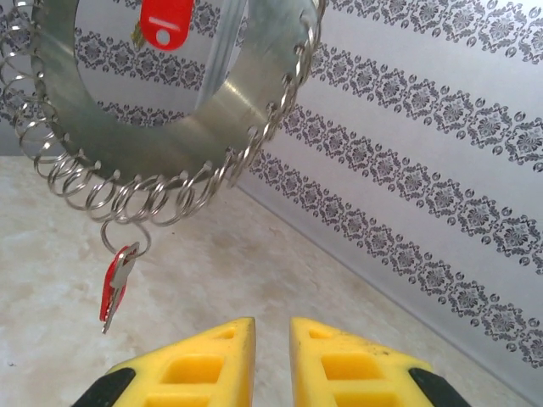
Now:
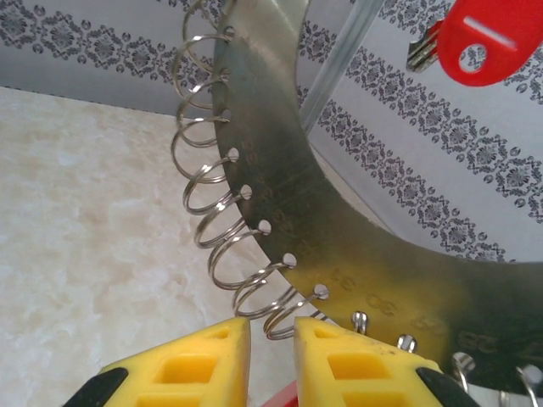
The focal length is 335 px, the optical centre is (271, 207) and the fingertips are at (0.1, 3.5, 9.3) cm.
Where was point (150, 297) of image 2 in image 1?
[53, 304]
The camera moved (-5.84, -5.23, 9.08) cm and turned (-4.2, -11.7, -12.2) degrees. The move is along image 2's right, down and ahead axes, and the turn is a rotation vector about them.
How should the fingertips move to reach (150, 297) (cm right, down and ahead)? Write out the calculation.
Same point in image 1: (53, 304)
Lens distortion: small
Corrected for the turn = (53, 304) rotated by (4.2, 11.7, 12.2) degrees = (131, 234)
Parallax in y = 234 − 297 = -63 px
Pixels from centre = 234 − 207 = 27 px
Depth = (focal length × move down − pixels from centre × move ahead) ÷ parallax = (335 × (-5.23) − 27 × 9.08) ÷ (-63) = (-1752.05 − 245.16) ÷ (-63) = -1997.21 ÷ (-63) = 31.7 cm
Right of the camera = (x − centre x) × depth ÷ focal length = (150 − 271) × 31.7 ÷ 335 = -11.4 cm
Down from the camera = (y − centre y) × depth ÷ focal length = (297 − 207) × 31.7 ÷ 335 = 8.5 cm
From the fingertips = (right, down, depth) − fingertips = (-11.4, 8.5, 31.7) − (0.1, 3.5, 9.3) = (-11.5, 5.0, 22.4) cm
Would closing now pinch that exact spot? no
